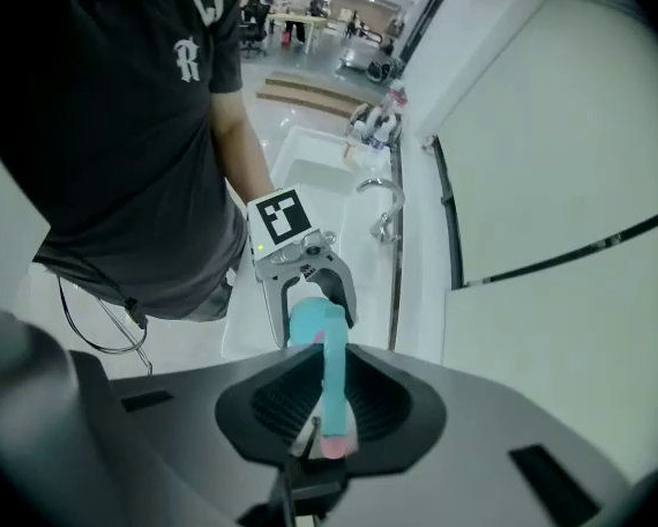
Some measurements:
[request] The point at x=472, y=355 and the point at x=415, y=244: which of them is farther from the lens?
[reply] The point at x=415, y=244 is farther.
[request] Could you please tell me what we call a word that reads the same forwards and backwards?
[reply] A palindrome
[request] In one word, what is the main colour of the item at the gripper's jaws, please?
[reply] Teal
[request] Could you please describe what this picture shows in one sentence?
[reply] A person in a dark T-shirt stands by a white sink with a metal tap, while a teal and pink object is held between two grippers, one of which carries a black-and-white square marker.
[request] Tell me how far into the scene the bottle at pixel x=305, y=321 sits, measured from the camera. Measure in inches. Round it.
[reply] 8 in from the camera.
[request] How far would I have to move to get from the point at x=472, y=355 to the point at x=341, y=191 in a straight line? Measure in inches. Round it.
[reply] I'd say 48 in.
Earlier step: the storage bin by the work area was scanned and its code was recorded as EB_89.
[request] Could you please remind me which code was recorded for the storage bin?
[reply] EB_89
[request] What's the distance to the point at x=358, y=207 from the camera position? Measure in inches. Round it.
[reply] Its depth is about 30 in.
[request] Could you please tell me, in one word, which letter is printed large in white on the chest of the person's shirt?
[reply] R
